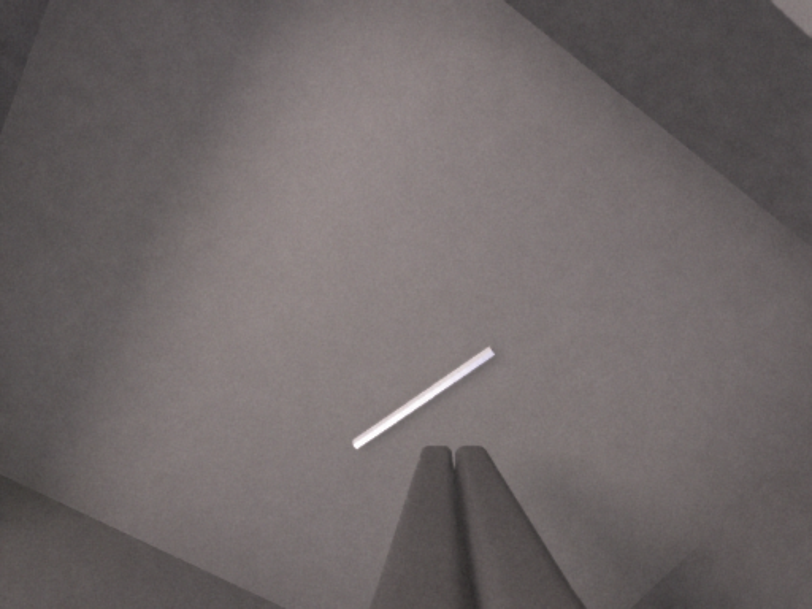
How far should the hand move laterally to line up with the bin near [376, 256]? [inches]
0.7 in to the left.

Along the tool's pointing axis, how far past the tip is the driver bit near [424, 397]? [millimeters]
About 31 mm.

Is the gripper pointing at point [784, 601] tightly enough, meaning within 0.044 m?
No.

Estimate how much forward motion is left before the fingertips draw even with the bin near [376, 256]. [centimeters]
About 3.5 cm.

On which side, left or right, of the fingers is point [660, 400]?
Right.

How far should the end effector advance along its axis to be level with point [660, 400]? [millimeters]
About 34 mm.

